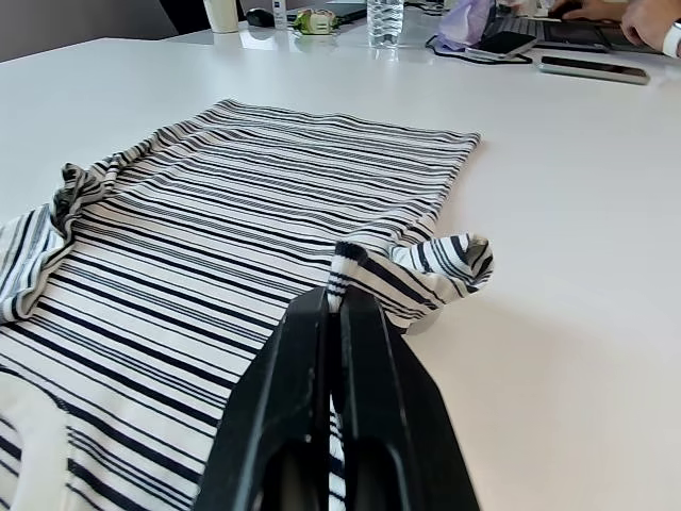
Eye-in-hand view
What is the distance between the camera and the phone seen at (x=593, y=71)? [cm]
49.1 cm
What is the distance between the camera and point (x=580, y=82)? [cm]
47.5 cm
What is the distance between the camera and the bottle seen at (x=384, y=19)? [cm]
65.0 cm
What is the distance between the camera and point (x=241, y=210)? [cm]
25.6 cm
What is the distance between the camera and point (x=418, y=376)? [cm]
6.3 cm
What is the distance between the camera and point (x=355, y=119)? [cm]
37.5 cm
